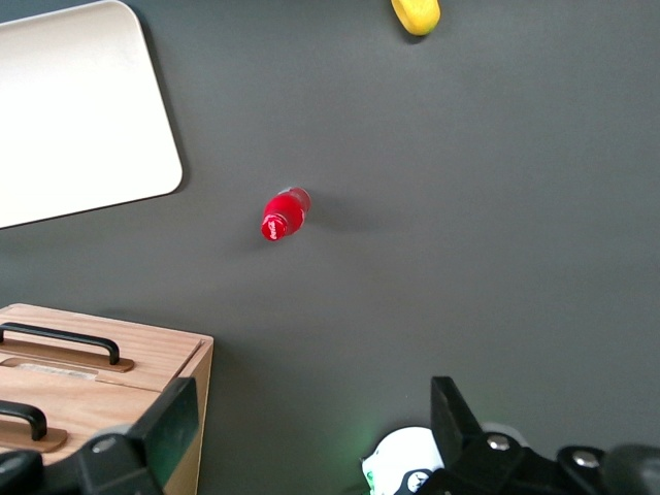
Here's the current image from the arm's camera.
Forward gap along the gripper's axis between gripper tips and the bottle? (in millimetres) 334 millimeters.
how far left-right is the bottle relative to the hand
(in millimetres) Left 52 millimeters.
